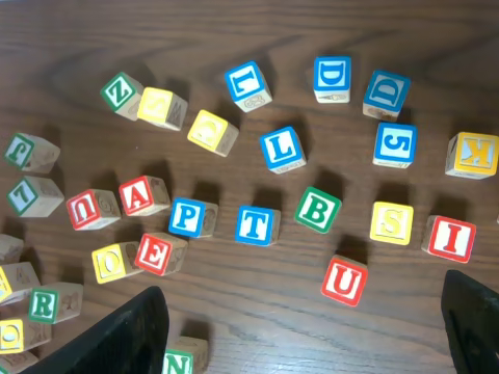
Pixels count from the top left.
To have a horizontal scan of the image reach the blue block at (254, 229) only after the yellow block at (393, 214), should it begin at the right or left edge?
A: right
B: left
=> A
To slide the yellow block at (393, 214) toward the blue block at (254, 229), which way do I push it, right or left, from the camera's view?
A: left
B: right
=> A
